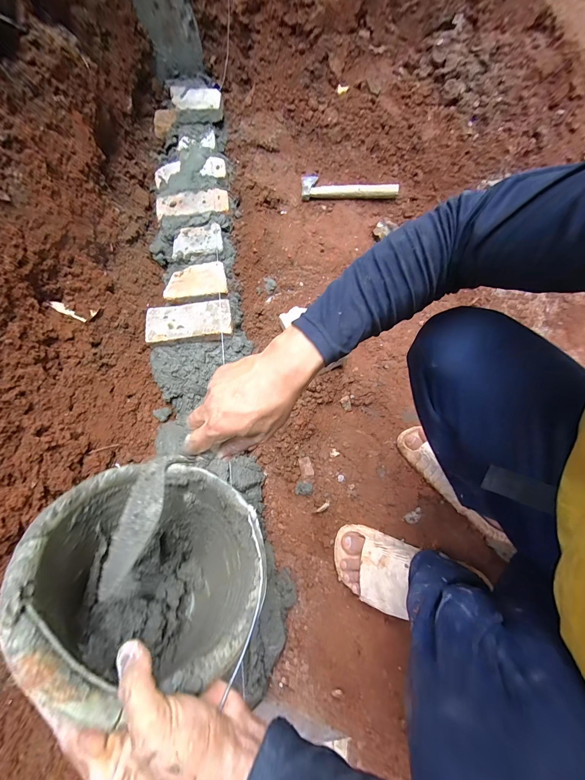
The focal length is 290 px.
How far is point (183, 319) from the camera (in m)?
0.774
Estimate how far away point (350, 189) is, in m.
0.961
